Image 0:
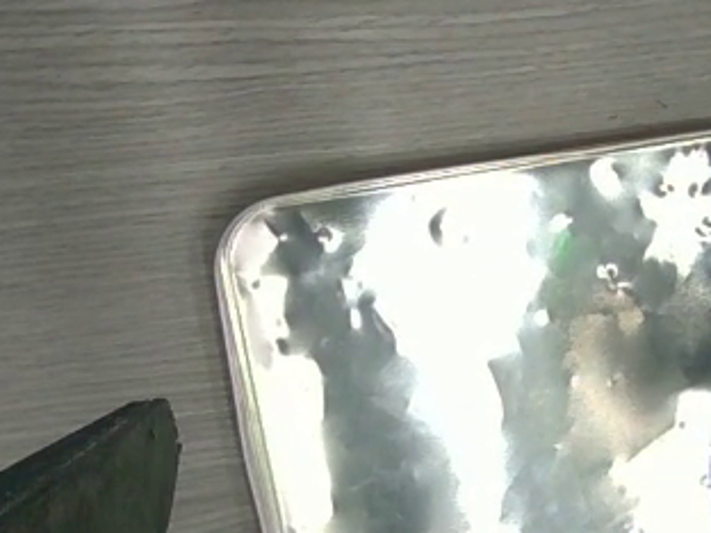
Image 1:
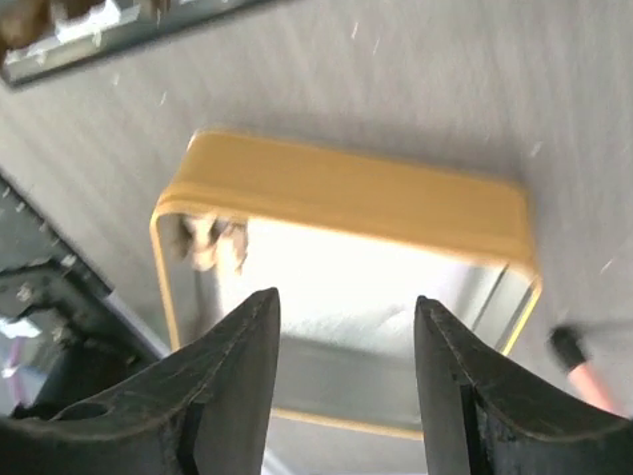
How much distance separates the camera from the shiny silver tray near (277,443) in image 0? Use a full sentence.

The range from the camera to the shiny silver tray near (277,443) in image 0 is 32 centimetres.

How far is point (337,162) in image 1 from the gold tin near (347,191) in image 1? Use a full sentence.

The actual distance between point (337,162) in image 1 and the gold tin near (347,191) in image 1 is close to 2 centimetres.

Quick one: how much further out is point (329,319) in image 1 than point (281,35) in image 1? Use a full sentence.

The front-to-back separation from point (281,35) in image 1 back to point (329,319) in image 1 is 14 centimetres.

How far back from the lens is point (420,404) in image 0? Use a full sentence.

Point (420,404) in image 0 lies at roughly 32 centimetres from the camera.

